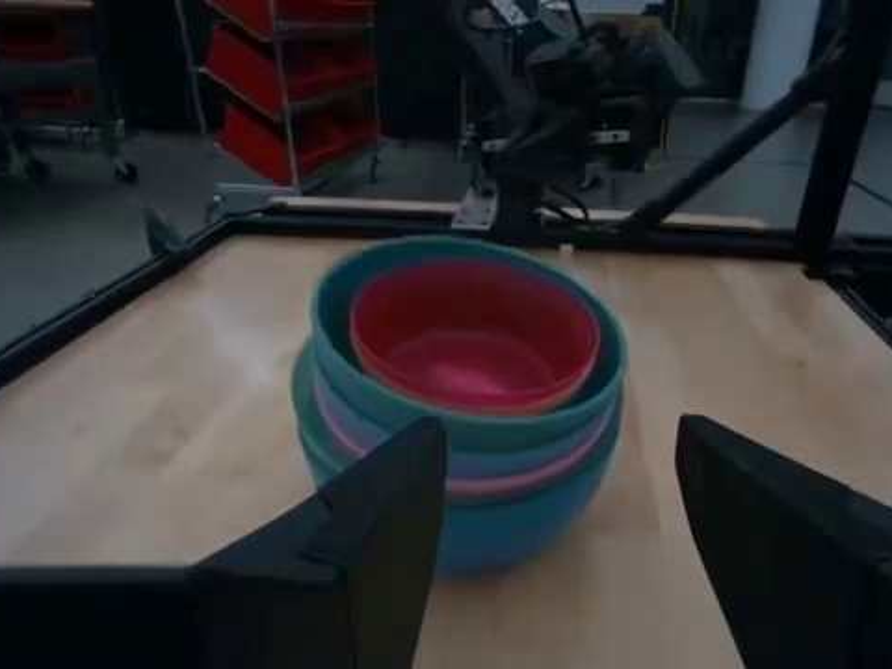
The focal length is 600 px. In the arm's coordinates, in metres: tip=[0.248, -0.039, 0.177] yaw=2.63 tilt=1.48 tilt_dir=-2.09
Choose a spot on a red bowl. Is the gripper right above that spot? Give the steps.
Red bowl: at (471, 335)
Spot straight below the gripper: below the image
Offset right in the image ≈ -0.031 m
Offset up in the image ≈ 0.219 m
Image right, in the arm's axes = (cos(yaw), sin(yaw)) = (cos(2.63), sin(2.63)) = (-0.872, 0.490)
Image up, in the arm's axes = (-sin(yaw), cos(yaw)) = (-0.490, -0.872)
Move = offset right × image right + offset up × image up = -0.031 × (-0.872, 0.490) + 0.219 × (-0.490, -0.872) = (-0.080, -0.206) m
New position = tip + move = (0.248, -0.039) + (-0.080, -0.206) = (0.168, -0.245) m
Distance to move = √((-0.080)² + (-0.206)²) = 0.221 m
Lined up (within 0.02 m)? 0.221 ≥ 0.02, so no
